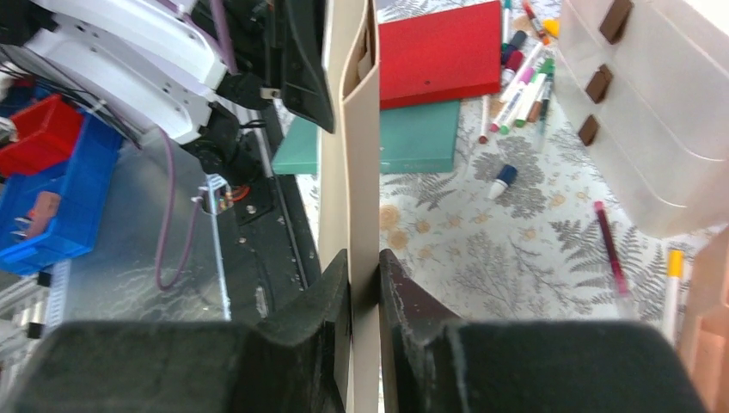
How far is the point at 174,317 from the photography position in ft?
1.92

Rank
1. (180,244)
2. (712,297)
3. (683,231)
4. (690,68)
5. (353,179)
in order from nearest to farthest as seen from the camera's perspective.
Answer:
(353,179) → (690,68) → (712,297) → (683,231) → (180,244)

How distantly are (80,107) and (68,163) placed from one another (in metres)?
0.13

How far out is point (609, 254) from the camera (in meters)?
0.41

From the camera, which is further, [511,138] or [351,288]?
[511,138]

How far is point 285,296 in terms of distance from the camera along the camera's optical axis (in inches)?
21.01

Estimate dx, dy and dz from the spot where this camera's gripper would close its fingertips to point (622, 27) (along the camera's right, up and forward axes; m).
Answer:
(0.221, 0.176, 0.169)

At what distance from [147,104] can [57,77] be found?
39.4cm

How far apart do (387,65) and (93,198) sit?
65.5 centimetres

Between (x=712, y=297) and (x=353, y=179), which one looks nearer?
(x=353, y=179)

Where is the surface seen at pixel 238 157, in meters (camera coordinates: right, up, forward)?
(-0.212, 0.088, 0.608)

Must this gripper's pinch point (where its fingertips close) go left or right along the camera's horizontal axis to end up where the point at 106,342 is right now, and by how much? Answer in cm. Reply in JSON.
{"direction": "left", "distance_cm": 2.2}

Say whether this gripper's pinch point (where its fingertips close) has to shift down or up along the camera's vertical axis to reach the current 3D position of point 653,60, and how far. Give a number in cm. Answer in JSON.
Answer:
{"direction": "up", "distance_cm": 13.9}

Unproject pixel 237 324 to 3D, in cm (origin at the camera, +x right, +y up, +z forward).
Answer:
(-1.2, -1.0, 3.4)

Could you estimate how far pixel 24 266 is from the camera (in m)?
0.72

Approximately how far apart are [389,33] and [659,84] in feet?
1.65

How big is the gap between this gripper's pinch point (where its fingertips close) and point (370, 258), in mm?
29

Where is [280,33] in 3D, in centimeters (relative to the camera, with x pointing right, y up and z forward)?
(-7.4, 15.1, 31.5)

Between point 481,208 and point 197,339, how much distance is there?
49.3 centimetres

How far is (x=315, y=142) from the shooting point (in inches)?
25.16

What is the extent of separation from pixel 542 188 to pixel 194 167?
24.90 inches

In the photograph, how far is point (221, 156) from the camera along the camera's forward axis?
565 mm

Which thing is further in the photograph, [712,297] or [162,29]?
[162,29]

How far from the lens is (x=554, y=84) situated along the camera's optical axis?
0.53 metres

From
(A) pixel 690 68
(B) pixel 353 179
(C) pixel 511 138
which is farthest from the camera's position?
(C) pixel 511 138

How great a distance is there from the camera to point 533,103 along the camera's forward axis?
531 mm

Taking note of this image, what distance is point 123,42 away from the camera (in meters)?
0.43
